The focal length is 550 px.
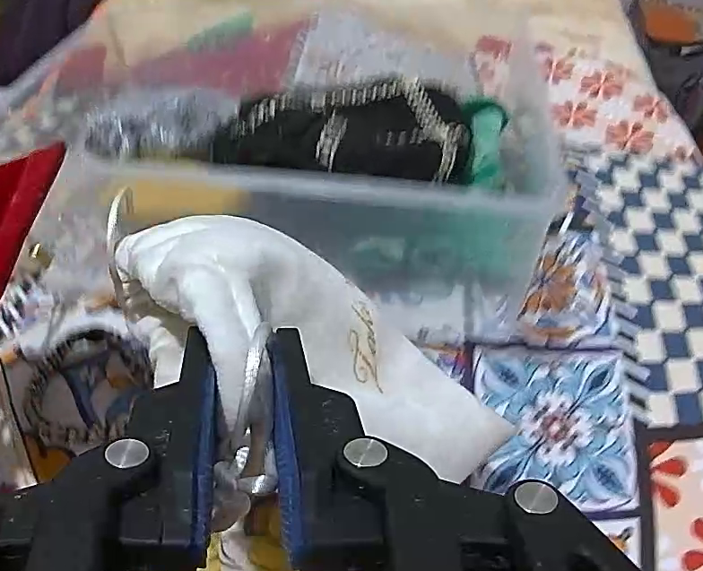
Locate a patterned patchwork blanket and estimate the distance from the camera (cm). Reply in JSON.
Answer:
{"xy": [700, 245], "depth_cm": 23.6}

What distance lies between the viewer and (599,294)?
22.4 centimetres

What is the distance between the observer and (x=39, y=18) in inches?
26.58

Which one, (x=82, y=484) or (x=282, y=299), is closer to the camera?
(x=82, y=484)

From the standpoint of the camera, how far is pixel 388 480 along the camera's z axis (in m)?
0.08

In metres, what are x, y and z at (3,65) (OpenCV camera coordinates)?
(-0.538, -0.340, 0.694)

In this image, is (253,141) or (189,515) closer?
(189,515)

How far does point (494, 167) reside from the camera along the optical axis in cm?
24.6

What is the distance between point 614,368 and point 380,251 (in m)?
0.11

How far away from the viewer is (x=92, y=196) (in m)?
0.19

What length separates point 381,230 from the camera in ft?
0.57

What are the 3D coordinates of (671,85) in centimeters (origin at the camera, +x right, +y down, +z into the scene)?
(77.3, -42.0, 108.1)

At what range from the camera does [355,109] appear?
236mm

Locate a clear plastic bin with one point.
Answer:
(342, 209)

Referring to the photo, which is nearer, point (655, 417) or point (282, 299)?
point (282, 299)

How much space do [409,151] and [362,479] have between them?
0.16 m

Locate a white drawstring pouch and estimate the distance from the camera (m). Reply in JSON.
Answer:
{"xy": [342, 336], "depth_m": 0.134}

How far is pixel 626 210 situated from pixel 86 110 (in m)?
0.30

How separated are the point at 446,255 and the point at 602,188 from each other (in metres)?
0.14

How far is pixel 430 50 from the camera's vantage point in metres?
0.47
